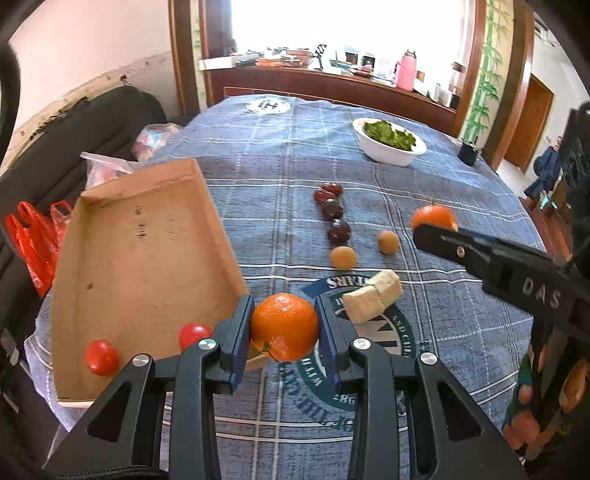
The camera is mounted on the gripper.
Q: Give me the range from the camera to the blue checked tablecloth at pixel (277, 166). Reply in plain English.
A: The camera is 0.350 m from the blue checked tablecloth at pixel (277, 166).
Q: i need the depth for point (172, 245)
Reply in plain English.
A: Roughly 0.242 m.
Q: How far is the cardboard tray at pixel (148, 259) from the blue checked tablecloth at pixel (277, 166)? Reply in plain English.
A: Roughly 0.236 m.
Q: What's the distance from my viewpoint to point (224, 179)? Reply in plain English.
A: It's about 0.335 m away.
Q: Find the distance between the cardboard tray at pixel (148, 259) and the camera. Reply in plain English.
A: Depth: 0.226 m.
Q: How far is point (323, 373) to point (435, 337)? Reply in plain English.
A: About 0.125 m apart.
